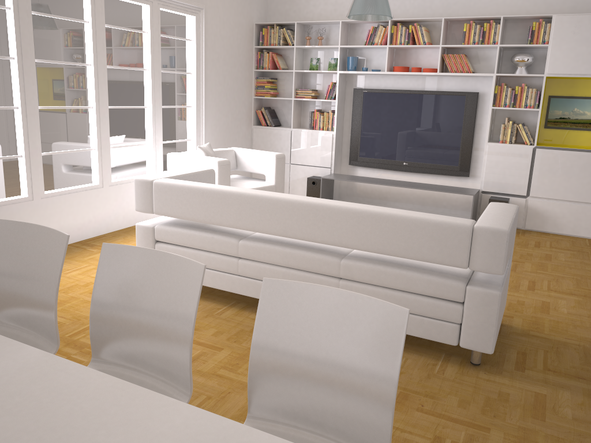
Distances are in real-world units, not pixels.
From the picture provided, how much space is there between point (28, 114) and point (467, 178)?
5115 mm

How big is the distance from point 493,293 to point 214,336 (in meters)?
1.68

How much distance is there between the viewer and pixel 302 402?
1584 mm

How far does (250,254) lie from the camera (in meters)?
3.47

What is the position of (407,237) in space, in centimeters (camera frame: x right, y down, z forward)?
(65, 16, 294)

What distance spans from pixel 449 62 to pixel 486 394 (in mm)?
4675

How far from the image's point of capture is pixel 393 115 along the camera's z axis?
272 inches

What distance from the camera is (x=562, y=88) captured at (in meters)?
6.03

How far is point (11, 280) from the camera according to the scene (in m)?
2.15

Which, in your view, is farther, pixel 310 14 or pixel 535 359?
pixel 310 14

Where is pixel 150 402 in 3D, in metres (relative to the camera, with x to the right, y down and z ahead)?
(-0.37, 0.49, 1.30)

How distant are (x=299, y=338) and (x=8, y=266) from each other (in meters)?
1.37

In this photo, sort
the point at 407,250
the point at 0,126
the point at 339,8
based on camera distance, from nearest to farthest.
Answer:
the point at 407,250 → the point at 0,126 → the point at 339,8

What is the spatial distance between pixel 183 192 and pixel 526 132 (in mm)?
4376

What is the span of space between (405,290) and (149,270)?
1.68 metres

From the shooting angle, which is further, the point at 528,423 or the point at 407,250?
the point at 407,250

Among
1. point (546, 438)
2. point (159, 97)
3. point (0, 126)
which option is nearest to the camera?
point (546, 438)

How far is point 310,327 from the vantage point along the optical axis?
1.57 m

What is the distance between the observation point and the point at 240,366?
2.87 meters

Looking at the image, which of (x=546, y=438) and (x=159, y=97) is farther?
(x=159, y=97)

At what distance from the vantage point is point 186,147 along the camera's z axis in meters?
6.44

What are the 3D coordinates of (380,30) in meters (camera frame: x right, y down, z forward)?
(1.10, -2.33, 6.63)

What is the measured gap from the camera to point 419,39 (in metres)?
6.46
